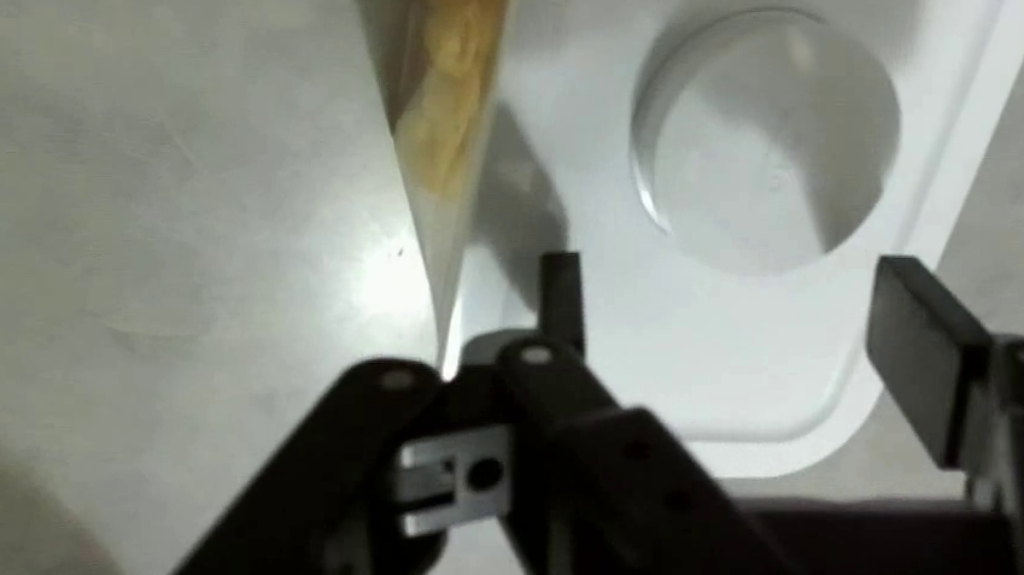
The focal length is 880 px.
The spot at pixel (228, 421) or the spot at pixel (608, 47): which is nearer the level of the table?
spot at pixel (228, 421)
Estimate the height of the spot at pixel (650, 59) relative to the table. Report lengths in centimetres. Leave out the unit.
16.4
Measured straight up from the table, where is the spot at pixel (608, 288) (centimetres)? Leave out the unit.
16.7
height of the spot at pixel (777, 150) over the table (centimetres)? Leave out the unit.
17.4
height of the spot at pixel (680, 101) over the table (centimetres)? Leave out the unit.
17.1
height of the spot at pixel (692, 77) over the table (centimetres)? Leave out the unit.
17.0
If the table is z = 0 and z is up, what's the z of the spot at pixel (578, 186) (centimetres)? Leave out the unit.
16.6
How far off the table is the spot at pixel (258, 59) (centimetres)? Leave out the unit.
0.0
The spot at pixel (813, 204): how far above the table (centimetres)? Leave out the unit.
17.7
